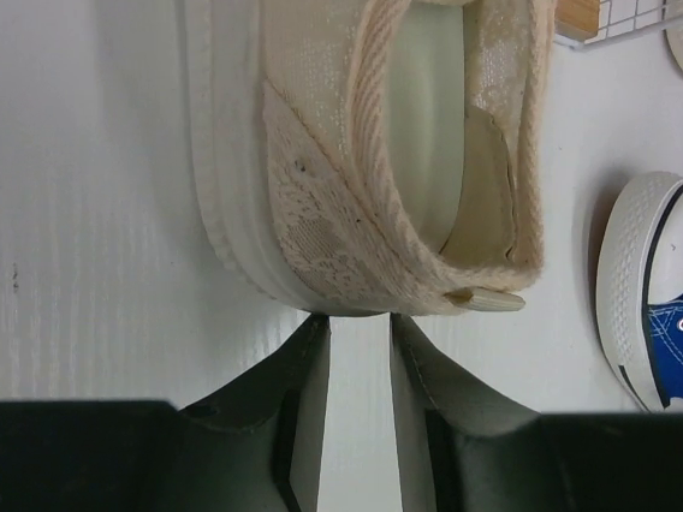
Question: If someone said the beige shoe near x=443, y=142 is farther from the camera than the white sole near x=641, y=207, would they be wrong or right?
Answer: wrong

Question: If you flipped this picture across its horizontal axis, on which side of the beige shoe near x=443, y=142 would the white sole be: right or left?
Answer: right

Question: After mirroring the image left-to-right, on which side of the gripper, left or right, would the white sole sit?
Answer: left

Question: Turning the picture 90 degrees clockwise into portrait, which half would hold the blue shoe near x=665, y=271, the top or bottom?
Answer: bottom

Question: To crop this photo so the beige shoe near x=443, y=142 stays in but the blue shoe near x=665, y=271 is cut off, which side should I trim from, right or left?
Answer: right

